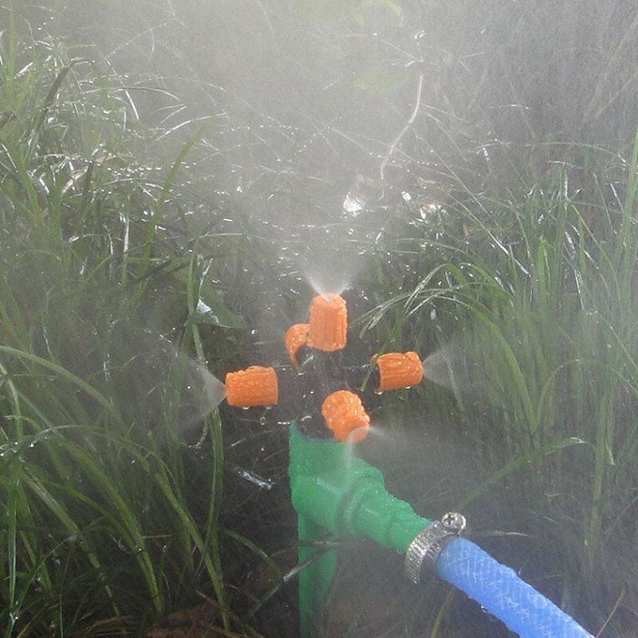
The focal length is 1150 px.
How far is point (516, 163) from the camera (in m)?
0.66
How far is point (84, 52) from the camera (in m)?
0.67
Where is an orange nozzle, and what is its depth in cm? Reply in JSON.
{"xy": [328, 323], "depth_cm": 45.4}
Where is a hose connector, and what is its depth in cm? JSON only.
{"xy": [431, 545], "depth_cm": 43.0}
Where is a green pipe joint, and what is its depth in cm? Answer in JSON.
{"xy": [348, 494], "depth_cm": 47.9}
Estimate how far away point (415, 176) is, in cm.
66.7
